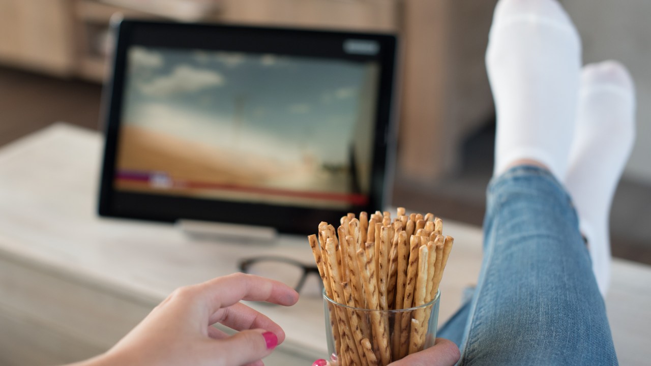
Q1. Okay, and how long is the glasses lens near (277, 271) (inches)? Round it. Say it as you would aloud.
A1. two inches

Q2. Farther one, the glasses lens near (277, 271) or the breadstick near (409, 293)?
A2. the glasses lens

Q3. Tell me how far into the scene the white sock near (600, 155) sits, measured from the camera. [inches] Round it. Say it as you would aloud.
A3. thirty-nine inches

